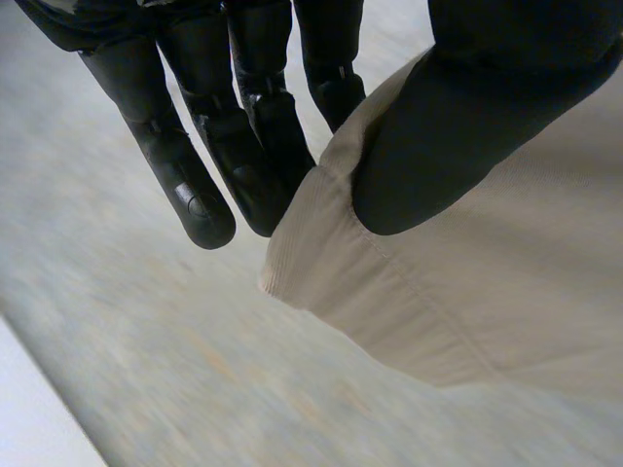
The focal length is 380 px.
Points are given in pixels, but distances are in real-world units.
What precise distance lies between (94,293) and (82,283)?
40 millimetres

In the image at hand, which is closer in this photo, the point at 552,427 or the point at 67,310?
the point at 552,427

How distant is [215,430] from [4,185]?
759 millimetres

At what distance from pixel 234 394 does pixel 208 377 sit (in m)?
0.052

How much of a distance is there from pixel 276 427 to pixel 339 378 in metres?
0.114

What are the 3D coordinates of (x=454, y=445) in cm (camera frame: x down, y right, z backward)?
(26.4, 17.9, -48.0)

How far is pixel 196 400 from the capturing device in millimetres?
590

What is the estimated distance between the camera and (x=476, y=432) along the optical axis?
47.8 centimetres

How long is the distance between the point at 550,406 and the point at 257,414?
389 millimetres

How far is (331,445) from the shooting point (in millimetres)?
519

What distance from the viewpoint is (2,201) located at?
854 millimetres

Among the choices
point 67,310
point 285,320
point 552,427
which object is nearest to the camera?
point 552,427

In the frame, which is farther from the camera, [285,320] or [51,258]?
[51,258]

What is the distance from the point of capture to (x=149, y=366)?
2.066 ft

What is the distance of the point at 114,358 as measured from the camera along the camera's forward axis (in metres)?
0.652

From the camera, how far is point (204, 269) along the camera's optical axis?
66.2 cm

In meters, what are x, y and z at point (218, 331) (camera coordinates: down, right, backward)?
(0.153, -0.152, -0.618)

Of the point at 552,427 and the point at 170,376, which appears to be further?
the point at 170,376

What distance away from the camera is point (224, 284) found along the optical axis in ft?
2.109

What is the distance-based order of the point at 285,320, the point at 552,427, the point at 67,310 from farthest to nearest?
the point at 67,310, the point at 285,320, the point at 552,427

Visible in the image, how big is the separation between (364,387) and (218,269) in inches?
12.03

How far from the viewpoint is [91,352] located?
0.668m

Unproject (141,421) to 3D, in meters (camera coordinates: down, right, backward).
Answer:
(0.295, -0.272, -0.603)
